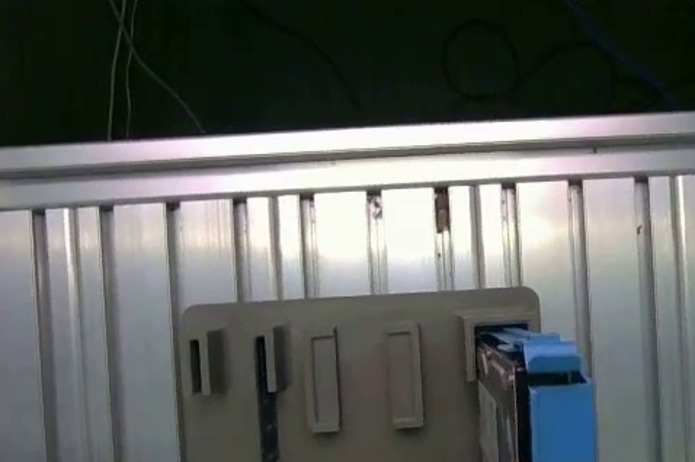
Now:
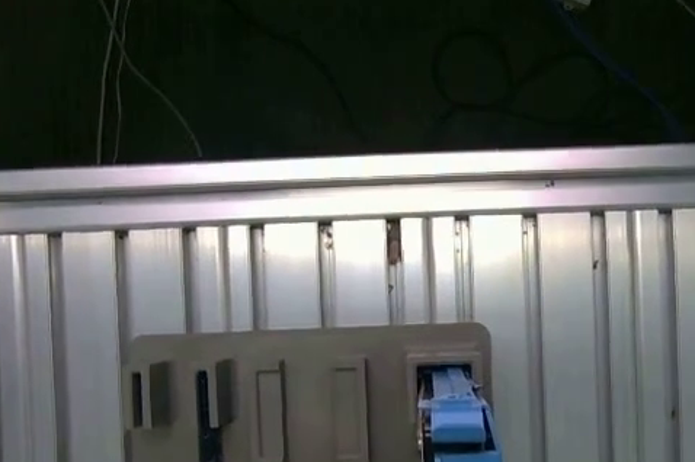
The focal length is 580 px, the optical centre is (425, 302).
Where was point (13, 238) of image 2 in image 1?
[65, 212]
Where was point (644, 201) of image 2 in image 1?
[687, 166]
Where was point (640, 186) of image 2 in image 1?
[682, 152]
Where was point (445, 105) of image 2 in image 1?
[454, 96]
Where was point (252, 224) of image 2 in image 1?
[301, 194]
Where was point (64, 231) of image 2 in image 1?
[116, 204]
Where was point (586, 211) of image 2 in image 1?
[630, 177]
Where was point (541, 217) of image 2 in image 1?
[586, 183]
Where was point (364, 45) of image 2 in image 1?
[372, 37]
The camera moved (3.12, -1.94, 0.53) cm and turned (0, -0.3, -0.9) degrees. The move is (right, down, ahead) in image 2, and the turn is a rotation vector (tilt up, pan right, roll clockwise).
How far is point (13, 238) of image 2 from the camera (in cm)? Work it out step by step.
In image 1: (65, 212)
Lens distortion: small
With the camera's turn undone = (65, 212) rotated by (0, 0.3, 0.9) degrees = (71, 207)
Shift in x = 71 - 13 = 58 px
Pixels from centre = 71 - 425 = -354 px
Depth = (focal length · move right - pixels from centre · move ahead) / shift = (580 · 3.12 - (-354) · 0.53) / 58 = (1809.6 - (-187.62)) / 58 = 1997.22 / 58 = 34.4 cm
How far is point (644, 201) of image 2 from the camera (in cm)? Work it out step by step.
In image 1: (687, 166)
Lens distortion: small
With the camera's turn undone = (687, 166) rotated by (0, 0.3, 0.9) degrees = (693, 170)
Shift in x = 693 - 644 = 49 px
Pixels from centre = 693 - 425 = 268 px
Depth = (focal length · move right - pixels from centre · move ahead) / shift = (580 · 3.12 - 268 · 0.53) / 49 = (1809.6 - 142.04) / 49 = 1667.56 / 49 = 34.0 cm
